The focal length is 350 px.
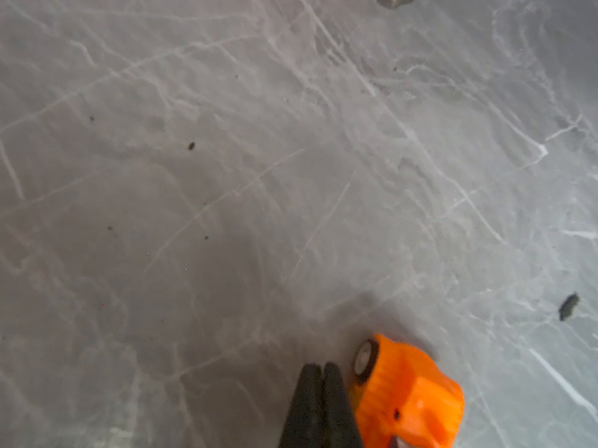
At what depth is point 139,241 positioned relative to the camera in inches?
4.23

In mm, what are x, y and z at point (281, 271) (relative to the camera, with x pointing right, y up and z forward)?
(-5, -13, 112)

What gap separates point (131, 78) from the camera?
0.11m

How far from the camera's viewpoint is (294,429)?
0.07m

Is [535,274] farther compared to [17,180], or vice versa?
[535,274]

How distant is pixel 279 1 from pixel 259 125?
0.04m

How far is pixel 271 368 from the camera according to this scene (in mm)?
112

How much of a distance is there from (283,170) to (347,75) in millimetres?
38

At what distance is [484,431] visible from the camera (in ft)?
0.40

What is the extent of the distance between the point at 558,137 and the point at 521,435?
9.8cm

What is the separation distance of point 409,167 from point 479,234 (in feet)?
0.11

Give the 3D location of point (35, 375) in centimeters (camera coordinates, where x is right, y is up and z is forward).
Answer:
(-7.0, -3.7, 10.5)

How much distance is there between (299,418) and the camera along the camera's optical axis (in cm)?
7.8

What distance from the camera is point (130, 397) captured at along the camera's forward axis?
108mm

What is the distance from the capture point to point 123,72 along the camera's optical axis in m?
0.11

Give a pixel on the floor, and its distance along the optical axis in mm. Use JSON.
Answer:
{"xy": [155, 146], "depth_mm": 108}
